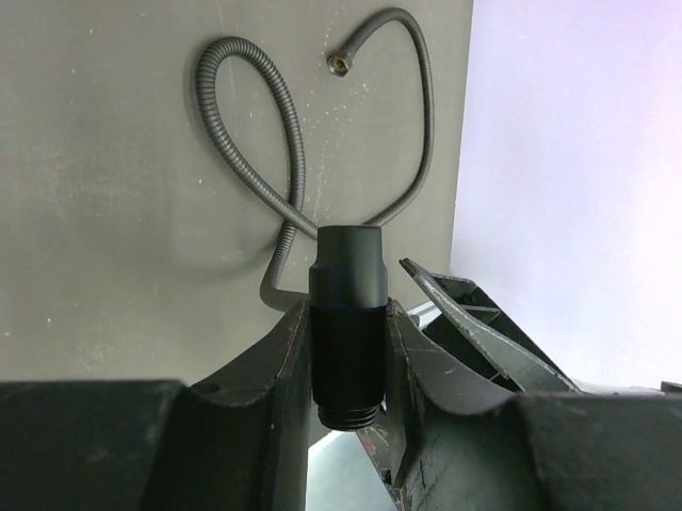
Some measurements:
**the surface at column 103, row 226 vs the black fitting at column 346, row 277, which is further away
a. the black fitting at column 346, row 277
b. the surface at column 103, row 226**
b

**Give the depth of the surface at column 533, row 117 relative to the camera.
a. 74 centimeters
b. 115 centimeters**
a

**Can you tell if the surface at column 385, row 362 is more than 20 centimeters away from the camera?
a. No
b. Yes**
a

**the surface at column 456, row 251 or the surface at column 59, row 82 nearer to camera
a. the surface at column 456, row 251
b. the surface at column 59, row 82**
b

**camera to the surface at column 144, row 153 distance pls
a. 6 centimeters
b. 10 centimeters
c. 17 centimeters
d. 29 centimeters**
d

**Guess how far the surface at column 176, row 252 is from the lens.
a. 32 centimeters
b. 16 centimeters
c. 23 centimeters**
a

**How far is it from the black fitting at column 346, row 277 over to the surface at column 144, row 153?
a. 65 centimeters
b. 23 centimeters
c. 109 centimeters
d. 39 centimeters**
b

